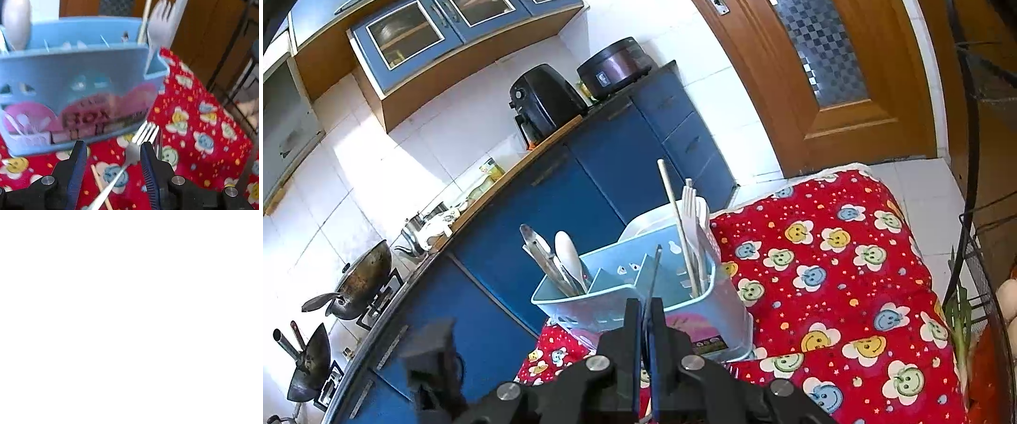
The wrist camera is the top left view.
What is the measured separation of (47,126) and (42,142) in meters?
0.030

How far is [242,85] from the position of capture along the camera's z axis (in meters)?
0.592

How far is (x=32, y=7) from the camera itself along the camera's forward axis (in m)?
1.068

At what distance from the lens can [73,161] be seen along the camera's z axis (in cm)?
9.0

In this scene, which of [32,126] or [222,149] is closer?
[32,126]

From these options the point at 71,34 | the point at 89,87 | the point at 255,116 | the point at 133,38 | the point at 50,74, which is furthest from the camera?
the point at 255,116

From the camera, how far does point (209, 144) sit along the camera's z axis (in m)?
0.253

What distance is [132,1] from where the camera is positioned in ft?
3.895

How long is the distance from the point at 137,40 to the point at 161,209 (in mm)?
184

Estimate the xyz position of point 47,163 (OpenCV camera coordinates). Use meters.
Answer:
(-0.087, 0.064, 0.171)

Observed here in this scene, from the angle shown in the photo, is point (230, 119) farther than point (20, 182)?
Yes

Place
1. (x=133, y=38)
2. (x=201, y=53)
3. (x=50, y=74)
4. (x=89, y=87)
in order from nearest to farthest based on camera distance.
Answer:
(x=50, y=74)
(x=89, y=87)
(x=133, y=38)
(x=201, y=53)

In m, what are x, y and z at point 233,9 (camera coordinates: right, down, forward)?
(0.536, -0.473, 0.700)

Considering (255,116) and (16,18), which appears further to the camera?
(255,116)

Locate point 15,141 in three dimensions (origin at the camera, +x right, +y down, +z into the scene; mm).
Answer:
(-117, 39, 156)

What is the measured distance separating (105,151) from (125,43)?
0.428ft

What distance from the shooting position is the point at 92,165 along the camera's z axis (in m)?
0.189

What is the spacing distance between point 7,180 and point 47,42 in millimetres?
151

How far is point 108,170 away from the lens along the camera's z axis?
7.61 inches

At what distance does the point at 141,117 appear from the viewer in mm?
228

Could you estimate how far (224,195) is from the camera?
0.067m

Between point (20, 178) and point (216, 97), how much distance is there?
19.32 inches

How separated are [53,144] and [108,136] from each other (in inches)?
2.66
